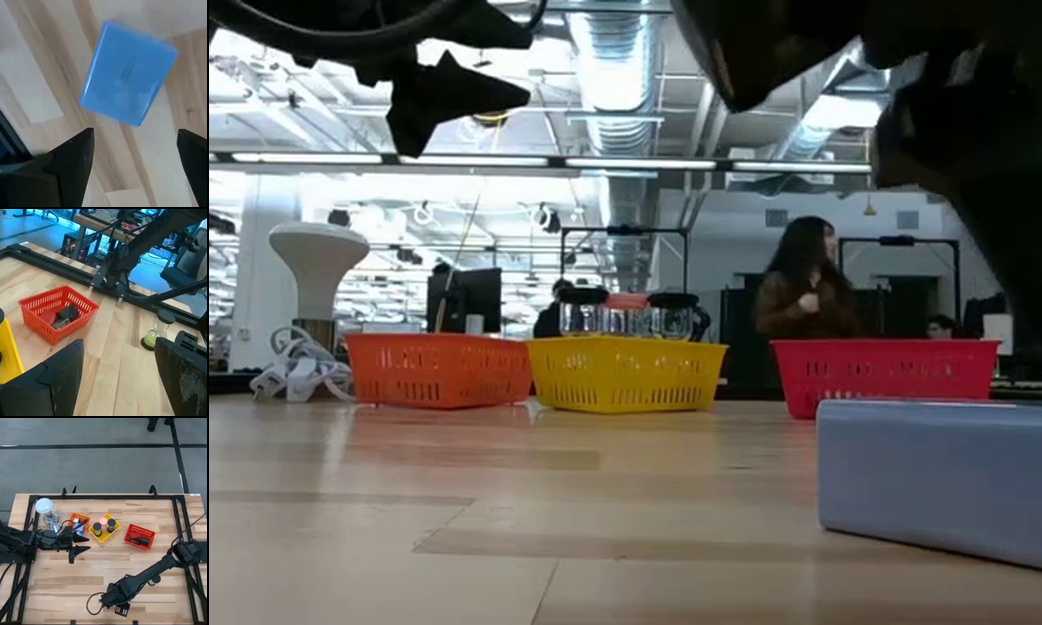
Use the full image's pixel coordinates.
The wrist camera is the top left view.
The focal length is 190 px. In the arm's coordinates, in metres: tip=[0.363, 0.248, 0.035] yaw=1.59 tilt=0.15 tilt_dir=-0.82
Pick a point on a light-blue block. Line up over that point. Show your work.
Light-blue block: pixel (127, 72)
Spot straight below the gripper: (137, 124)
Gap right in the image ≈ -0.007 m
Gap up in the image ≈ 0.034 m
Image right, in the arm's axes = (cos(yaw), sin(yaw)) = (cos(1.59), sin(1.59)) = (-0.019, 1.000)
Image up, in the arm's axes = (-sin(yaw), cos(yaw)) = (-1.000, -0.019)
Move = gap right × image right + gap up × image up = -0.007 × (-0.019, 1.000) + 0.034 × (-1.000, -0.019) = (-0.034, -0.008) m
New position = tip + move = (0.363, 0.248) + (-0.034, -0.008) = (0.329, 0.240) m
Distance to move = √((-0.034)² + (-0.008)²) = 0.035 m
Lined up before moving (within 0.02 m)? 0.035 ≥ 0.02, so no
